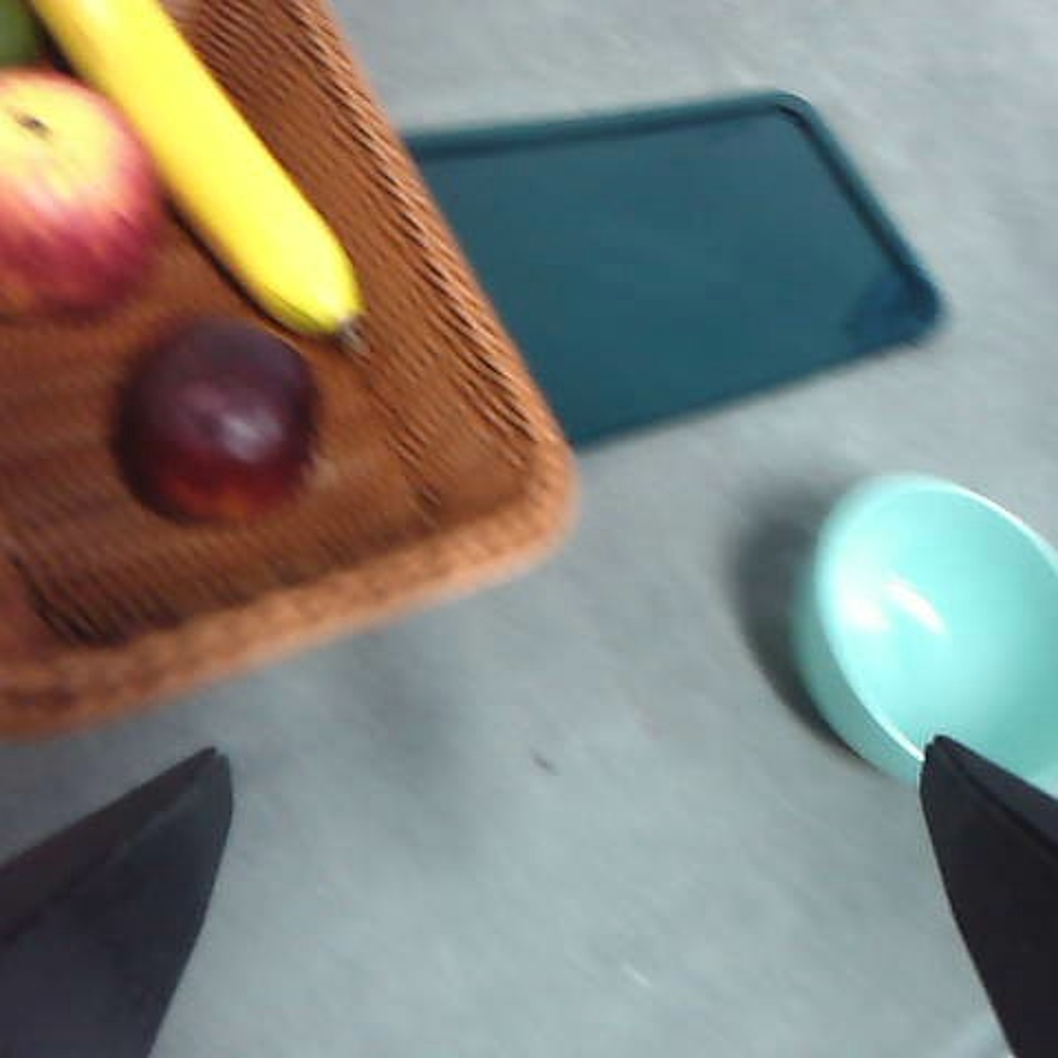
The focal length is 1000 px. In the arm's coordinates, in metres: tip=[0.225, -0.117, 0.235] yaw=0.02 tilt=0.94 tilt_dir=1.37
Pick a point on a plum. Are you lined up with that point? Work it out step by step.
Plum: at (221, 415)
Spot straight below the gripper: (378, 991)
Offset right in the picture ~ -0.069 m
Offset up in the picture ~ 0.140 m
Picture right, in the arm's axes = (cos(yaw), sin(yaw)) = (cos(0.02), sin(0.02)) = (1.000, 0.020)
Picture up, in the arm's axes = (-sin(yaw), cos(yaw)) = (-0.020, 1.000)
Move = offset right * picture right + offset up * picture up = -0.069 * (1.000, 0.020) + 0.140 * (-0.020, 1.000) = (-0.072, 0.139) m
Target = tip + move = (0.225, -0.117) + (-0.072, 0.139) = (0.153, 0.022) m
Distance to move = sqrt((-0.072)**2 + 0.139**2) = 0.157 m
Lined up (within 0.02 m)? 0.157 >= 0.02, so no
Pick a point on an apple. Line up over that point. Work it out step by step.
Apple: at (31, 186)
Spot straight below the gripper: (378, 991)
Offset right in the picture ~ -0.132 m
Offset up in the picture ~ 0.199 m
Picture right, in the arm's axes = (cos(yaw), sin(yaw)) = (cos(0.02), sin(0.02)) = (1.000, 0.020)
Picture up, in the arm's axes = (-sin(yaw), cos(yaw)) = (-0.020, 1.000)
Move = offset right * picture right + offset up * picture up = -0.132 * (1.000, 0.020) + 0.199 * (-0.020, 1.000) = (-0.136, 0.196) m
Target = tip + move = (0.225, -0.117) + (-0.136, 0.196) = (0.089, 0.079) m
Distance to move = sqrt((-0.136)**2 + 0.196**2) = 0.239 m
Already lined up (within 0.02 m)? 0.239 >= 0.02, so no
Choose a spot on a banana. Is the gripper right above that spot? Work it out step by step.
Banana: at (212, 159)
Spot straight below the gripper: (378, 991)
Offset right in the picture ~ -0.092 m
Offset up in the picture ~ 0.252 m
Picture right, in the arm's axes = (cos(yaw), sin(yaw)) = (cos(0.02), sin(0.02)) = (1.000, 0.020)
Picture up, in the arm's axes = (-sin(yaw), cos(yaw)) = (-0.020, 1.000)
Move = offset right * picture right + offset up * picture up = -0.092 * (1.000, 0.020) + 0.252 * (-0.020, 1.000) = (-0.097, 0.250) m
Target = tip + move = (0.225, -0.117) + (-0.097, 0.250) = (0.128, 0.133) m
Distance to move = sqrt((-0.097)**2 + 0.250**2) = 0.268 m
Lined up (within 0.02 m)? 0.268 >= 0.02, so no
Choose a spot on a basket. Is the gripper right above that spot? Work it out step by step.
Basket: at (499, 452)
Spot straight below the gripper: (378, 991)
Offset right in the picture ~ 0.016 m
Offset up in the picture ~ 0.159 m
Picture right, in the arm's axes = (cos(yaw), sin(yaw)) = (cos(0.02), sin(0.02)) = (1.000, 0.020)
Picture up, in the arm's axes = (-sin(yaw), cos(yaw)) = (-0.020, 1.000)
Move = offset right * picture right + offset up * picture up = 0.016 * (1.000, 0.020) + 0.159 * (-0.020, 1.000) = (0.013, 0.159) m
Target = tip + move = (0.225, -0.117) + (0.013, 0.159) = (0.238, 0.042) m
Distance to move = sqrt(0.013**2 + 0.159**2) = 0.160 m
Lined up (within 0.02 m)? 0.160 >= 0.02, so no
